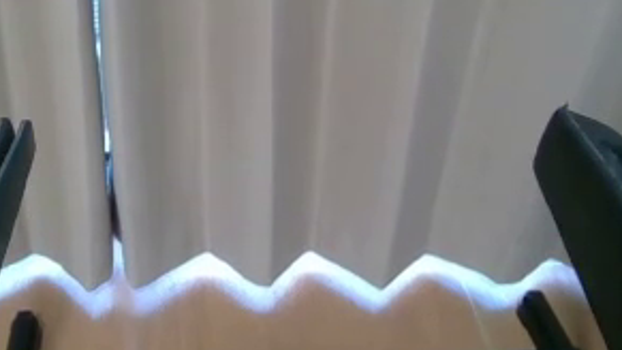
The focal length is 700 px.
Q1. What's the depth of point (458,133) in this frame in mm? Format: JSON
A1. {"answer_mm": 986}

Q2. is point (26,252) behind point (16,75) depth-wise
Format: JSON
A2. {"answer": true}

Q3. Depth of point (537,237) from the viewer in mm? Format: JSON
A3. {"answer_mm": 1096}

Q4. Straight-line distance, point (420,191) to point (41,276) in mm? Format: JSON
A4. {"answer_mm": 572}

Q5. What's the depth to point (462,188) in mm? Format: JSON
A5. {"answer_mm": 1042}

